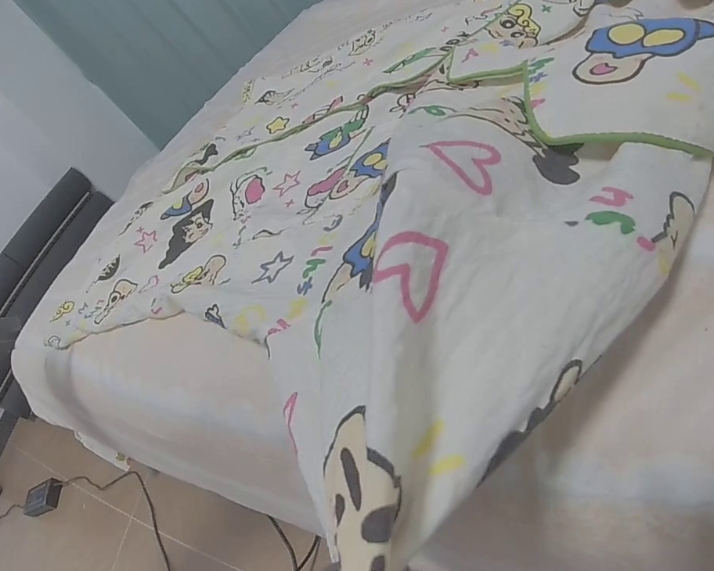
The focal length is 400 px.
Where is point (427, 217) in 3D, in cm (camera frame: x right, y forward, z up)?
(1.6, 9.2, 1.5)

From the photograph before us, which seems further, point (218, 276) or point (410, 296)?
point (218, 276)

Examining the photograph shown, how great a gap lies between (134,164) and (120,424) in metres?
2.32

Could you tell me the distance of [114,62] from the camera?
6.032 ft

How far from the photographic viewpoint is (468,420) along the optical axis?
7.2 centimetres

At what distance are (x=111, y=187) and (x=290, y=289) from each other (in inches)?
93.34

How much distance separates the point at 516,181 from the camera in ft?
0.36

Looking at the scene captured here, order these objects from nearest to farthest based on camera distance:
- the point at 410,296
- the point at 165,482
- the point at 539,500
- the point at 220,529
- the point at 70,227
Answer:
the point at 410,296
the point at 539,500
the point at 220,529
the point at 165,482
the point at 70,227

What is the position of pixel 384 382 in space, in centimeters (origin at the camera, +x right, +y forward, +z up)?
(0.5, 7.3, -1.8)

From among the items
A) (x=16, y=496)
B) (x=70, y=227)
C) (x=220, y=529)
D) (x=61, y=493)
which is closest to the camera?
(x=220, y=529)

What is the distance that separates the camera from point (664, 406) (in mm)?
89

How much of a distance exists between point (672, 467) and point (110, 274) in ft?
1.40

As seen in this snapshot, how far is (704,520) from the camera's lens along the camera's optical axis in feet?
0.26

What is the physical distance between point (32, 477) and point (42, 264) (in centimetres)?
103.0

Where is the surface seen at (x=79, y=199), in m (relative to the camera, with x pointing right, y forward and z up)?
(-1.454, 1.895, 0.496)

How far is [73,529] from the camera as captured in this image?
85.2 cm

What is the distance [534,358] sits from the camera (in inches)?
3.03

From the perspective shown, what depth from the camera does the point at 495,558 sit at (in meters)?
0.14

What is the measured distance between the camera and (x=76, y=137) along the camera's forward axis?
6.219 feet

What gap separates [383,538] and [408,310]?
43 millimetres

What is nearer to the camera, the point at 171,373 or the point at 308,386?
the point at 308,386

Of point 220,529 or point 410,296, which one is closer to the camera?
point 410,296

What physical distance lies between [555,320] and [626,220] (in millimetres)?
37
